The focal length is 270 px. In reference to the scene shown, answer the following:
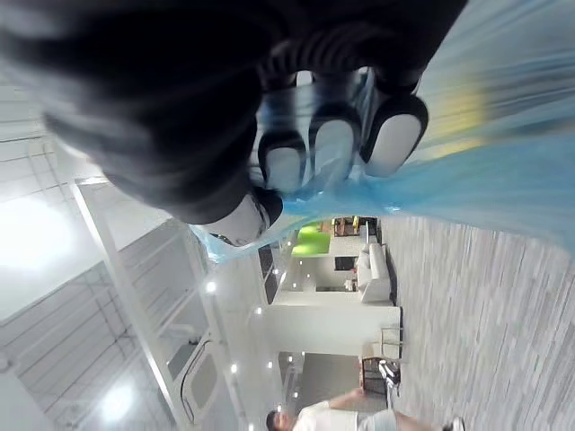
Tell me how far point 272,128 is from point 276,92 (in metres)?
0.010

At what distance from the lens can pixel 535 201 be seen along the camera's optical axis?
135mm

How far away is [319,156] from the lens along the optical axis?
9.6 cm

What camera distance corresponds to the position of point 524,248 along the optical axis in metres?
1.146

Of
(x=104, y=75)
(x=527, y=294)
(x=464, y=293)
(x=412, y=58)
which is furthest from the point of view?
(x=464, y=293)

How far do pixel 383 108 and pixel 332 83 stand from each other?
1.8cm

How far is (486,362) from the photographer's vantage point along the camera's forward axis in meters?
1.435

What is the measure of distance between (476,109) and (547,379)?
4.683ft

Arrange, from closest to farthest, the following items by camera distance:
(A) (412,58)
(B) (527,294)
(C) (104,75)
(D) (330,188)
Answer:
(C) (104,75) < (A) (412,58) < (D) (330,188) < (B) (527,294)

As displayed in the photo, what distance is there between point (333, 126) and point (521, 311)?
60.65 inches

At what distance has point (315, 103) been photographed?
0.082 m

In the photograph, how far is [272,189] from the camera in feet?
0.336

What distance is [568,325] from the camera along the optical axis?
0.910 metres

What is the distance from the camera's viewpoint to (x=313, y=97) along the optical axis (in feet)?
0.266

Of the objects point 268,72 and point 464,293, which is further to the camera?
point 464,293

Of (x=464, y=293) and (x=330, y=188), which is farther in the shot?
(x=464, y=293)

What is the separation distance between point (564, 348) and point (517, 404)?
44.9 cm

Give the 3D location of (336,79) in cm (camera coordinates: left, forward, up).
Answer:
(-1.6, 7.6, 4.0)

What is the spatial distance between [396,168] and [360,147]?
0.77 inches

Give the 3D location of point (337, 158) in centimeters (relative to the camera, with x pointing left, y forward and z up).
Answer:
(-2.1, 9.8, 2.4)

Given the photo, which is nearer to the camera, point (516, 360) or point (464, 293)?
point (516, 360)

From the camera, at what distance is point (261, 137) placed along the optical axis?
0.284 ft

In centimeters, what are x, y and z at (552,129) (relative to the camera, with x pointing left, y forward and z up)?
(-12.9, 12.6, 4.5)
